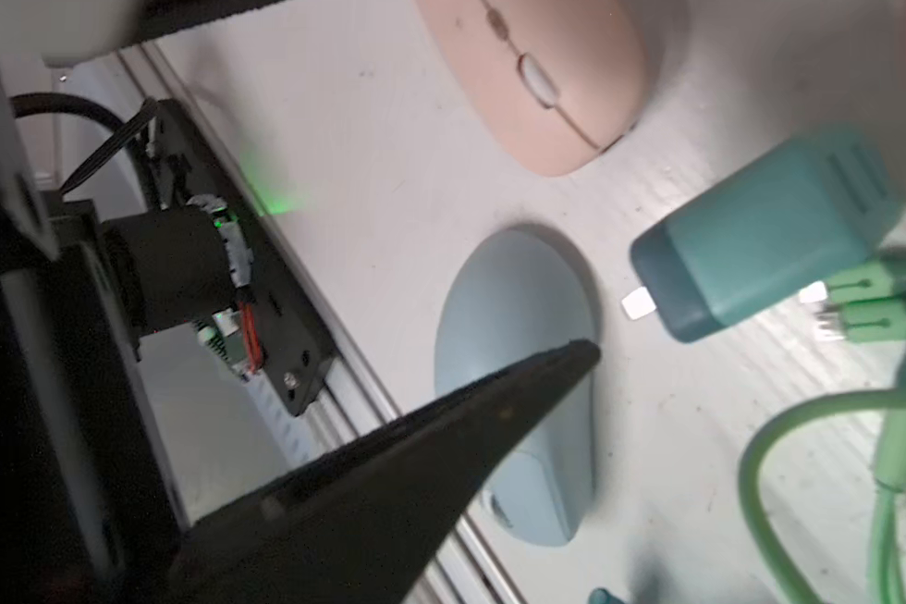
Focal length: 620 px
[request] From where this photo was taken, how far away is the small teal plug block at [805, 211]?
[reply] The depth is 11.0 cm.
[request] Looking at the small teal plug block at [805, 211], how wide is it?
[reply] roughly 2.3 cm
